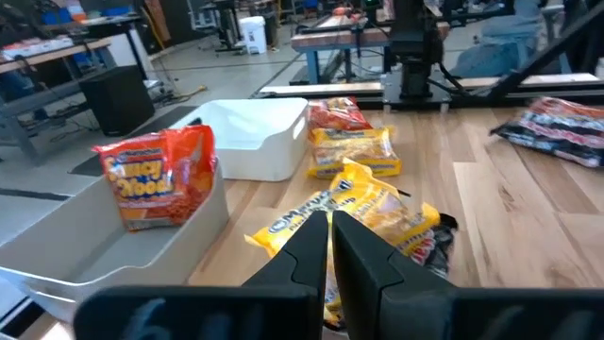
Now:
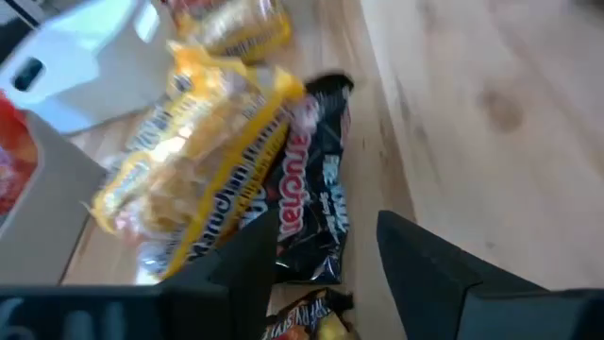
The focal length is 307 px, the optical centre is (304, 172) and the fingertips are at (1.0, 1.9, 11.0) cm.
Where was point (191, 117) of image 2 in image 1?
[358, 209]
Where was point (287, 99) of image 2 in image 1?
[433, 224]
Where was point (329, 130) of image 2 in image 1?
[441, 252]
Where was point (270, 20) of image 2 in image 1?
[389, 158]
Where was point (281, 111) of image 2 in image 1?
[427, 229]
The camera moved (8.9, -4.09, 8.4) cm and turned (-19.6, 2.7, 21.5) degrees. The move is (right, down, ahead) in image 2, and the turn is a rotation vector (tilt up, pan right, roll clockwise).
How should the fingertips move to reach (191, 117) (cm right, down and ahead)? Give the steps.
In image 1: (358, 209)
Lens distortion: small
Corrected for the turn = (358, 209) rotated by (19.6, -2.7, -21.5) degrees = (335, 85)
Shift in x = 335 - 191 = 144 px
Pixels from centre = 335 - 304 = 31 px
Depth = (focal length × move right - pixels from centre × move ahead) / shift = (307 × 8.9 - 31 × 8.4) / 144 = (2732.3 - 260.4) / 144 = 2471.9 / 144 = 17.2 cm
Right of the camera = (x - centre x) × depth / focal length = (191 - 304) × 17.2 / 307 = -6.3 cm
Down from the camera = (y - centre y) × depth / focal length = (117 - 172) × 17.2 / 307 = -3.1 cm
From the fingertips = (right, down, depth) - fingertips = (-6.3, -3.1, 17.2) - (1.0, 1.9, 11.0) = (-7.3, -5.0, 6.2) cm
Between the fingers? no
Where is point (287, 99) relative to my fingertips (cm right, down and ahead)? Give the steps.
In image 1: (433, 224)
Lens distortion: small
Corrected for the turn = (433, 224) rotated by (19.6, -2.7, -21.5) degrees = (410, 71)
Shift in x = 410 - 287 = 123 px
Pixels from centre = 410 - 304 = 106 px
Depth = (focal length × move right - pixels from centre × move ahead) / shift = (307 × 8.9 - 106 × 8.4) / 123 = (2732.3 - 890.4) / 123 = 1841.9 / 123 = 15.0 cm
Right of the camera = (x - centre x) × depth / focal length = (287 - 304) × 15.0 / 307 = -0.8 cm
Down from the camera = (y - centre y) × depth / focal length = (99 - 172) × 15.0 / 307 = -3.6 cm
From the fingertips = (right, down, depth) - fingertips = (-0.8, -3.6, 15.0) - (1.0, 1.9, 11.0) = (-1.8, -5.5, 4.0) cm
Between the fingers? no
